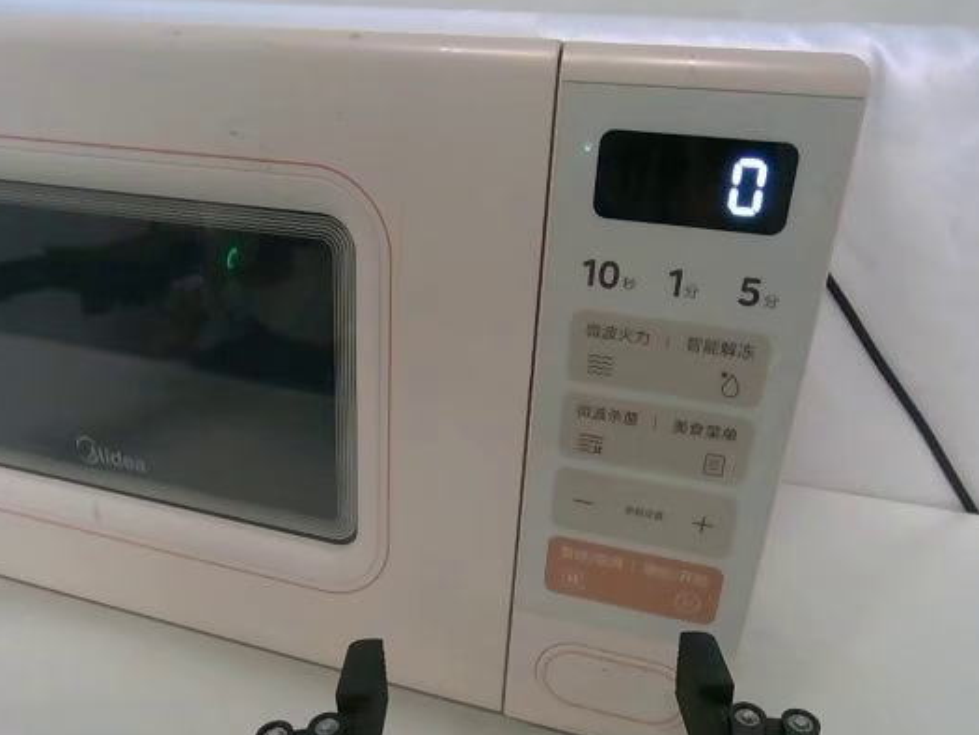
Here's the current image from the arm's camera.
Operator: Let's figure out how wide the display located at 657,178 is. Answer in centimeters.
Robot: About 2.4 cm.
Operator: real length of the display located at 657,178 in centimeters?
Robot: About 5.2 cm.
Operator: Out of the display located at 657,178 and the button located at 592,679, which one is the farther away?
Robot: The button.
